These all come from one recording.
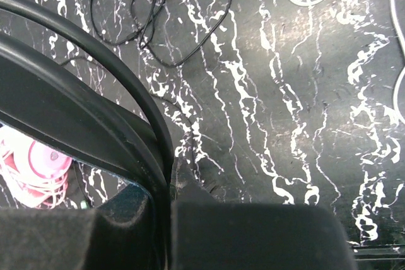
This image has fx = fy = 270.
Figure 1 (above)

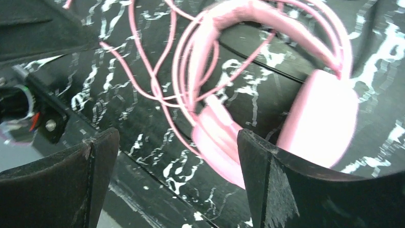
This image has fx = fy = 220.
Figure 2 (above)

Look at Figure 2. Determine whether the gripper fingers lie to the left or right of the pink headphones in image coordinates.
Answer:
Left
